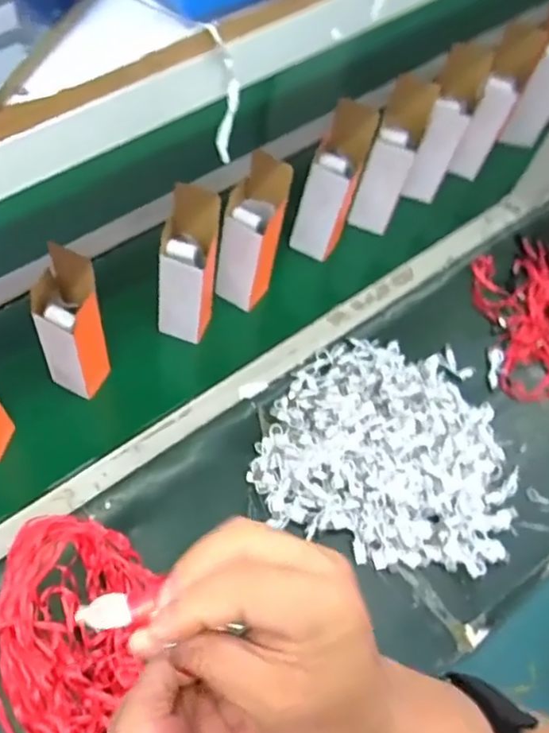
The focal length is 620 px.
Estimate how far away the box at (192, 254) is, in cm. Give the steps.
Edge pixels: (193, 184), (180, 339)
Real span ≈ 21.3 cm
Span in the image = √((193 - 180)² + (339 - 184)²) = 156 px
Distance from the camera = focal length × real span / span in the image = 620 × 21.3 / 156 = 84.7 cm
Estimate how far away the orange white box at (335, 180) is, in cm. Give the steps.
Edge pixels: (360, 102), (307, 256)
Real span ≈ 24.8 cm
Span in the image = √((360 - 307)² + (256 - 102)²) = 163 px
Distance from the camera = focal length × real span / span in the image = 620 × 24.8 / 163 = 94.3 cm
